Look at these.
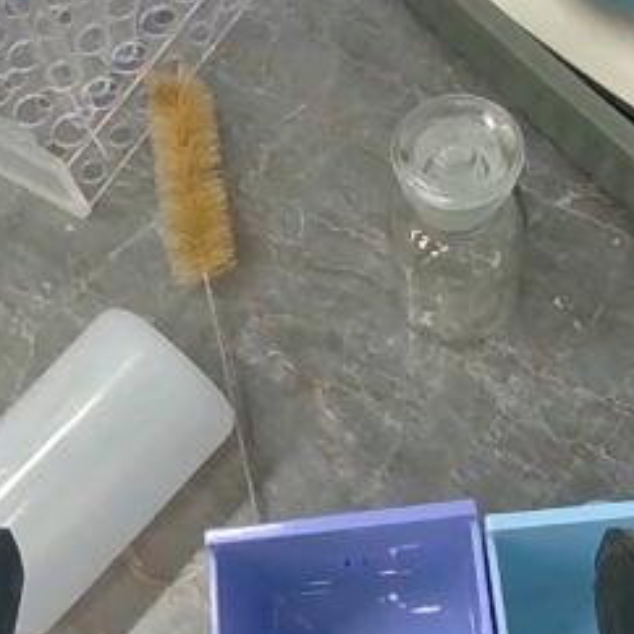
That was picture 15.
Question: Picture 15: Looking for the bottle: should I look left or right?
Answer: Right.

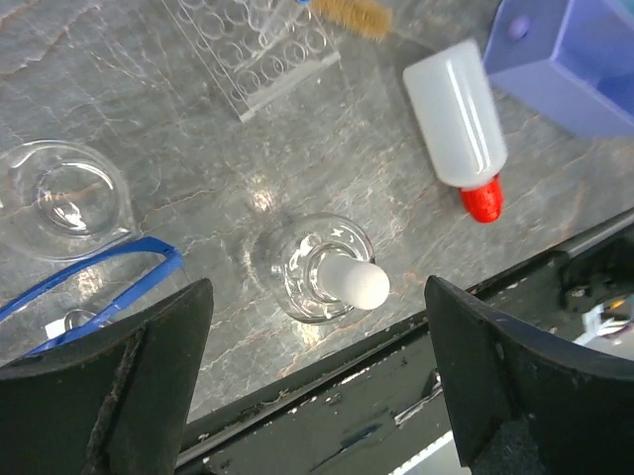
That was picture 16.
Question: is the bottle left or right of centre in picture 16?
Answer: Right.

